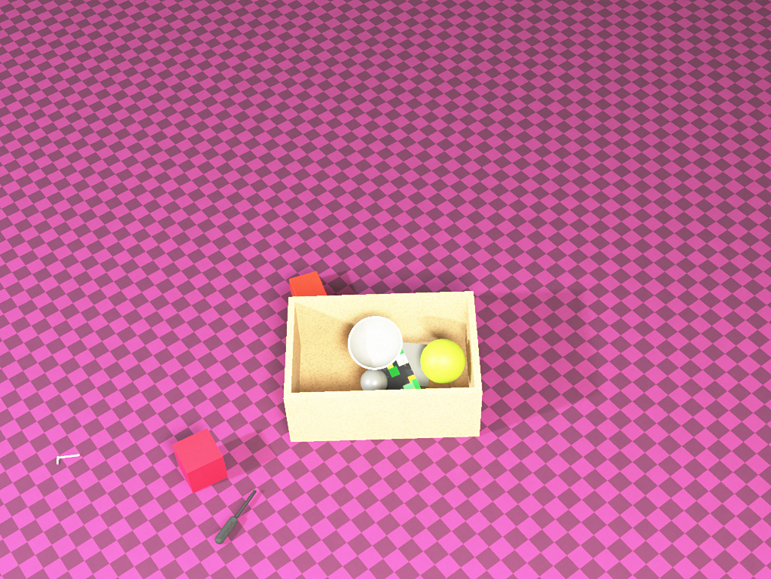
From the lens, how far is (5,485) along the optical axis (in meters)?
1.774

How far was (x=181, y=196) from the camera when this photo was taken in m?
2.175

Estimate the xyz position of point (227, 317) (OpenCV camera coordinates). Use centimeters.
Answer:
(-27.6, 4.8, 198.1)

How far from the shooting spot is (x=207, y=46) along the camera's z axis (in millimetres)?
2469

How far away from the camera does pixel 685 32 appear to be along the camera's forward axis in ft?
8.052

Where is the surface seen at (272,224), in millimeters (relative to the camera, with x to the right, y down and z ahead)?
(-211, -121, 2121)

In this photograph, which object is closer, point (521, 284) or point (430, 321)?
point (430, 321)

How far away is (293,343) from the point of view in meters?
1.792

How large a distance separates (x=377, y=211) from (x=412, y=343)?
37.6 cm

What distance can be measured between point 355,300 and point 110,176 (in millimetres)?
656

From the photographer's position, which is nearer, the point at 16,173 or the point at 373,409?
the point at 373,409

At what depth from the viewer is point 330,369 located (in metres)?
1.898

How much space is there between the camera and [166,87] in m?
2.385

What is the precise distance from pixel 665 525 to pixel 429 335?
1.610 feet

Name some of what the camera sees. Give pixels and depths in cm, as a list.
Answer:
- cube [199,461]: 172.5 cm
- ball [373,380]: 177.3 cm

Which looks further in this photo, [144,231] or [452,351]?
[144,231]

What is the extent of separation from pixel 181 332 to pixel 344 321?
294 millimetres

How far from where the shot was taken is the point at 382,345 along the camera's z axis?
181.6 cm
